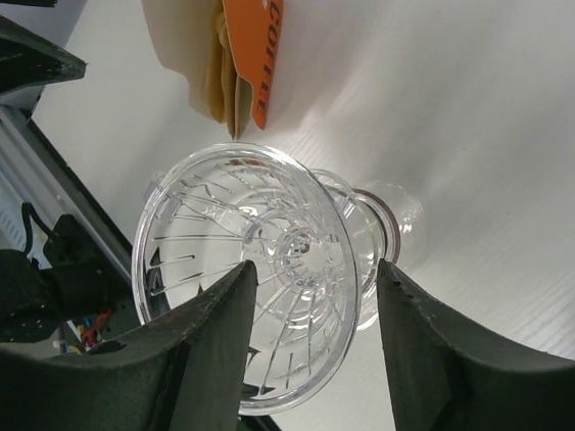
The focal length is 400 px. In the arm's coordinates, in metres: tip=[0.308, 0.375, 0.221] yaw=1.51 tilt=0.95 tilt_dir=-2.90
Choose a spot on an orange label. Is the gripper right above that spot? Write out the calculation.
Orange label: pixel (252, 3)
Spot straight below the gripper: (412, 243)
Gap right in the picture ~ -0.111 m
Gap up in the picture ~ 0.187 m
Picture right, in the arm's axes = (cos(yaw), sin(yaw)) = (cos(1.51), sin(1.51)) = (0.061, 0.998)
Picture up, in the arm's axes = (-sin(yaw), cos(yaw)) = (-0.998, 0.061)
Move = gap right * picture right + gap up * picture up = -0.111 * (0.061, 0.998) + 0.187 * (-0.998, 0.061) = (-0.193, -0.099) m
Target = tip + move = (0.308, 0.375) + (-0.193, -0.099) = (0.115, 0.276) m
Distance to move = sqrt((-0.193)**2 + (-0.099)**2) = 0.217 m
Lined up (within 0.02 m)? 0.217 >= 0.02, so no
